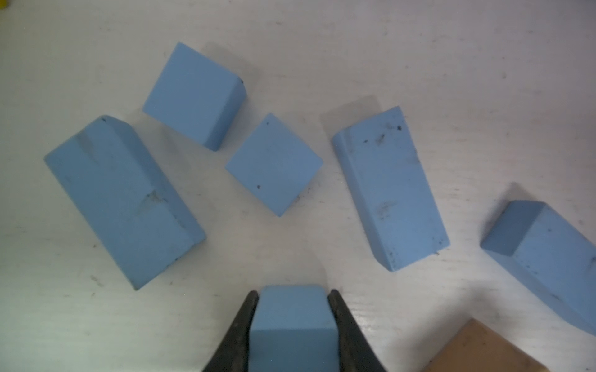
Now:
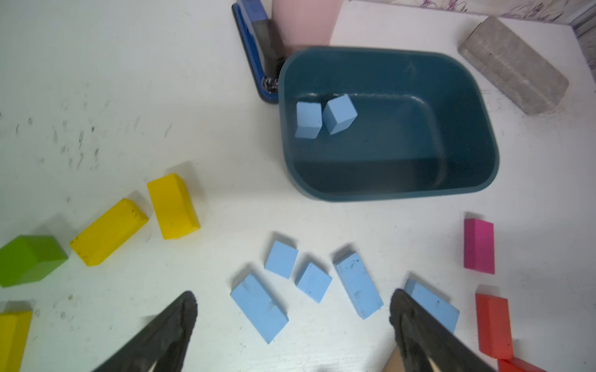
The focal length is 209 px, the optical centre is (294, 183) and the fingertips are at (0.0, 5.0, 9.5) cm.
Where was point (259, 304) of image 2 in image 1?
[120, 191]
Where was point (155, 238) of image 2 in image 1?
out of view
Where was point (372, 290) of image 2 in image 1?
[426, 208]
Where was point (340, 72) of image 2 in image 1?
out of view
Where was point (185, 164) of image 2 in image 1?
out of view
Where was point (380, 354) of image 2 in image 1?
[414, 348]
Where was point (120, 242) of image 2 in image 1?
out of view
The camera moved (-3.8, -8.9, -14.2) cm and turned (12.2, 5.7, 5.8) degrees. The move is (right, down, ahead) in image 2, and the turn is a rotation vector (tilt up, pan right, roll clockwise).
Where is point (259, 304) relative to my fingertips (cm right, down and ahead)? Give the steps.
In image 1: (120, 191)
Lens distortion: small
With the camera's turn undone = (120, 191) rotated by (-12.2, -5.7, -5.8) degrees = (77, 261)
Disparity in x = 77 - 259 = -182 px
Pixels from centre = 77 - 294 = -217 px
Depth = (focal length * move right - pixels from centre * move ahead) / disparity = (209 * (-3.8) - (-217) * (-14.2)) / (-182) = (-794.2 - 3081.4) / (-182) = -3875.6 / (-182) = 21.3 cm
Right of the camera: about -3.6 cm
Down from the camera: about 11.6 cm
Offset = (right, down, depth) - fingertips = (-3.6, 11.6, 21.3) - (0.0, 5.0, 9.5) = (-3.6, 6.6, 11.8) cm
Between the fingers? no
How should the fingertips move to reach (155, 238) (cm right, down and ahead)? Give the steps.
In image 1: out of view, so can't triangulate
Estimated depth: about 22.5 cm
Right of the camera: about -15.0 cm
Down from the camera: about 5.6 cm
Offset = (right, down, depth) - fingertips = (-15.0, 5.6, 22.5) - (0.0, 5.0, 9.5) = (-15.0, 0.6, 13.0) cm
Between the fingers? no
